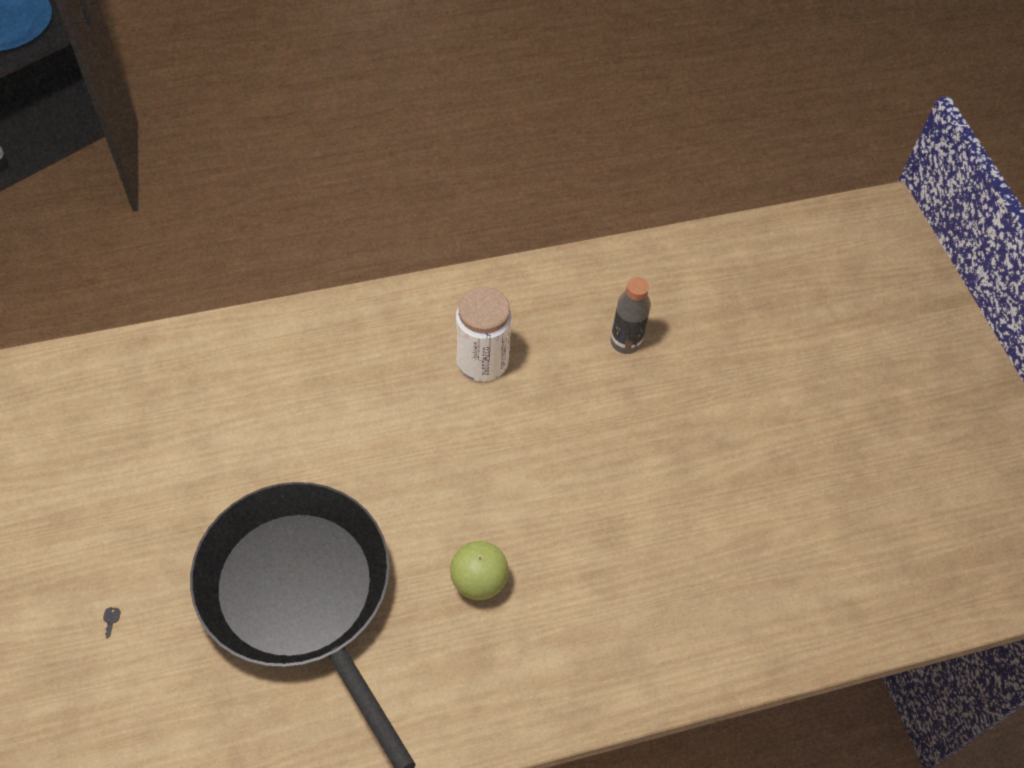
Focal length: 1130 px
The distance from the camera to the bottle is five feet.
